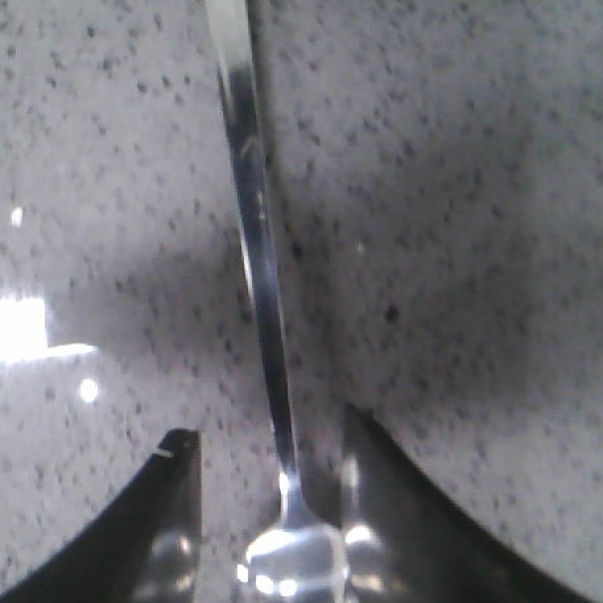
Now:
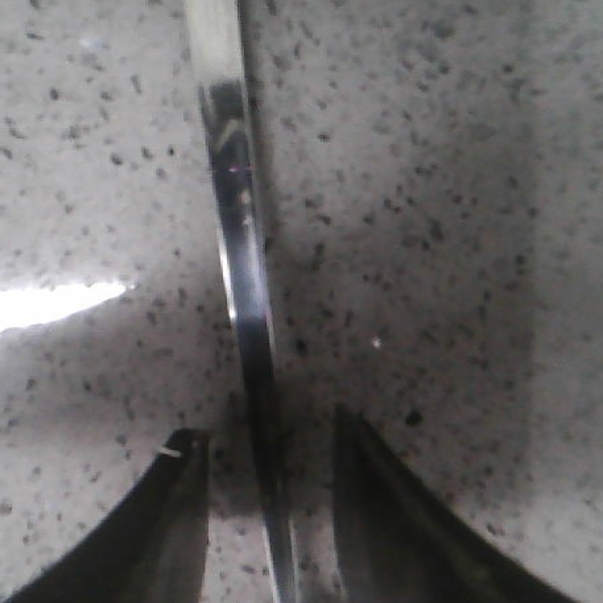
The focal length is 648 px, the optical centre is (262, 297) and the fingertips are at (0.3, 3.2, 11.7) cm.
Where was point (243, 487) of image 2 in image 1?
[250, 377]
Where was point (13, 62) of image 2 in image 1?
[57, 5]
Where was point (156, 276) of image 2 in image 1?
[175, 189]
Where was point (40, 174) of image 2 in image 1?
[79, 100]
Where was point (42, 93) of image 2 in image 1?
[81, 30]
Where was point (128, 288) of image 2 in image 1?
[152, 199]
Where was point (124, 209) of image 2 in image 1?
[148, 130]
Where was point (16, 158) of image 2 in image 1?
[59, 87]
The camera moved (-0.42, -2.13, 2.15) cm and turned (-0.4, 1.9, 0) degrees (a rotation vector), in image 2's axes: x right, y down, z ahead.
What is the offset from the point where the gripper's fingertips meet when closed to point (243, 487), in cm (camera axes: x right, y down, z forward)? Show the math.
Same point in image 1: (250, 377)
Lens distortion: small
With the camera's turn undone = (250, 377) rotated by (0.4, -1.9, 0) degrees = (229, 373)
Disparity in y = 373 - 487 = -114 px
Pixels from centre = 373 - 297 = 76 px
Depth = (focal length · move down - pixels from centre · move ahead) / disparity = (648 · (-2.13) - 76 · 2.15) / (-114) = (-1380.24 - 163.4) / (-114) = -1543.64 / (-114) = 13.5 cm
Right of the camera = (x - centre x) · depth / focal length = (243 - 262) · 13.5 / 648 = -0.4 cm
Down from the camera = (y - centre y) · depth / focal length = (487 - 297) · 13.5 / 648 = 4.0 cm
Offset = (right, down, depth) - fingertips = (-0.4, 4.0, 13.5) - (0.3, 3.2, 11.7) = (-0.7, 0.8, 1.8) cm
Between the fingers? maybe
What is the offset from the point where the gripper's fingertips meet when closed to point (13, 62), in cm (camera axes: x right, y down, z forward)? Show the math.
Same point in image 1: (57, 5)
Lens distortion: small
With the camera's turn undone = (57, 5) rotated by (0.4, -1.9, 0) degrees = (32, -4)
Disparity in y = -4 - 62 = -66 px
Pixels from centre = -4 - 297 = -301 px
Depth = (focal length · move down - pixels from centre · move ahead) / disparity = (648 · (-2.13) - (-301) · 2.15) / (-66) = (-1380.24 - (-647.15)) / (-66) = -733.09 / (-66) = 11.1 cm
Right of the camera = (x - centre x) · depth / focal length = (13 - 262) · 11.1 / 648 = -4.3 cm
Down from the camera = (y - centre y) · depth / focal length = (62 - 297) · 11.1 / 648 = -4.0 cm
Offset = (right, down, depth) - fingertips = (-4.3, -4.0, 11.1) - (0.3, 3.2, 11.7) = (-4.6, -7.2, -0.6) cm
Between the fingers? no
